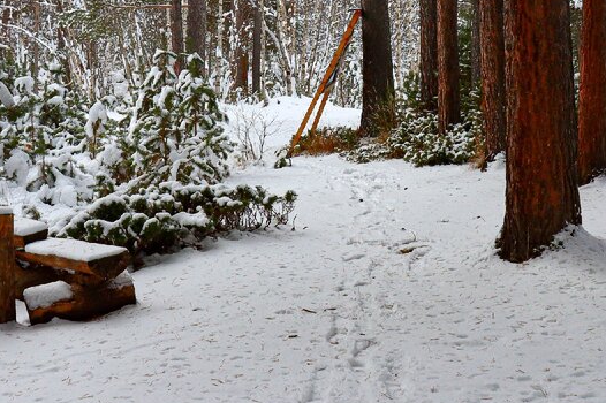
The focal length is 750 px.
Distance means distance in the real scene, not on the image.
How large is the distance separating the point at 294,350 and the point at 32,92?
615 centimetres

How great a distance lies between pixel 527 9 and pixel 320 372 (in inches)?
123

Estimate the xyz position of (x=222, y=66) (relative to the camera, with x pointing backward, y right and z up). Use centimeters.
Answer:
(-2665, -284, 488)

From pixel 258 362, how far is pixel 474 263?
7.73 ft

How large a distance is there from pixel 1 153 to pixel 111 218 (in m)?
2.52

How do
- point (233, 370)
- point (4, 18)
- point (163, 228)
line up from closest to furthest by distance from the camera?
point (233, 370), point (163, 228), point (4, 18)

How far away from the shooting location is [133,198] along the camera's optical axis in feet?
21.2

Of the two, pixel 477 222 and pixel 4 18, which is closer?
pixel 477 222

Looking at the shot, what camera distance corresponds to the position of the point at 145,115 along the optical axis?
834 cm

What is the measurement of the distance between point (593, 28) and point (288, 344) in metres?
6.07

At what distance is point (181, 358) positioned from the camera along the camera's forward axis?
399 cm

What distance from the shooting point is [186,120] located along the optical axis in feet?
27.3

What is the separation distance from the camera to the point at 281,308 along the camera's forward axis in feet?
15.9

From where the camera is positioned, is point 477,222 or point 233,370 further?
point 477,222

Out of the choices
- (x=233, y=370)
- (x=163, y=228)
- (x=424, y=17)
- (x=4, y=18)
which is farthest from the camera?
(x=4, y=18)

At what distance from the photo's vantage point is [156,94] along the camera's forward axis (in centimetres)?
825

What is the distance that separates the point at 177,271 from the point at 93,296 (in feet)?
3.93

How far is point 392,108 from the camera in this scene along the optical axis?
13.8 meters

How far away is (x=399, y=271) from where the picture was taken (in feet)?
18.8

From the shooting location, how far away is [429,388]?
11.4 feet

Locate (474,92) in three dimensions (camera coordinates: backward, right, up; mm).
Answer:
(-13644, 3177, 2029)

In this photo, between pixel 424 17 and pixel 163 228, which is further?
pixel 424 17

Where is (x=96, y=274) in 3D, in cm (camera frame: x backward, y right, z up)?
(-477, -127, -43)
